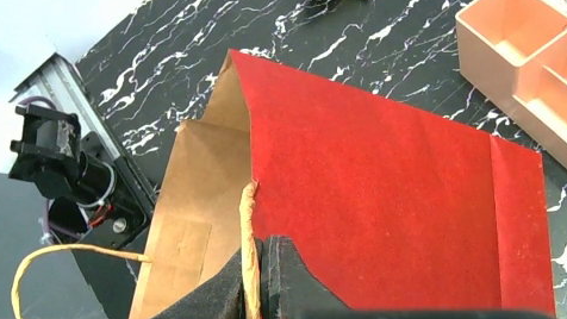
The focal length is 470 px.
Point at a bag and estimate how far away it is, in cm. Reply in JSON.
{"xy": [412, 210], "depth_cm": 26.0}
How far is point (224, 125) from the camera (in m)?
0.318
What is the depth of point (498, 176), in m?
0.340
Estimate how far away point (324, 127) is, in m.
0.244
